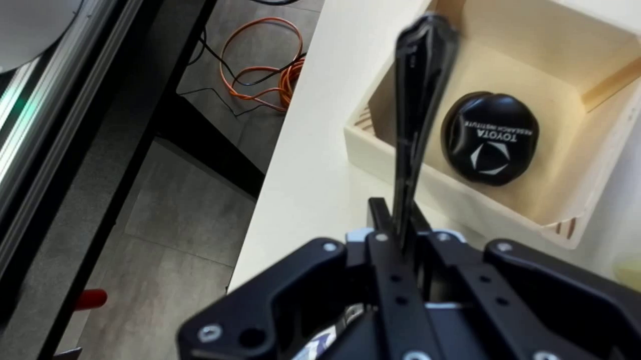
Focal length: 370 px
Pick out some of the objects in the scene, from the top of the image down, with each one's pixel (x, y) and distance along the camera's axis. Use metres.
- light wooden box: [578, 73]; 0.246 m
- orange cable: [288, 78]; 1.196 m
- red plastic handle: [91, 298]; 0.416 m

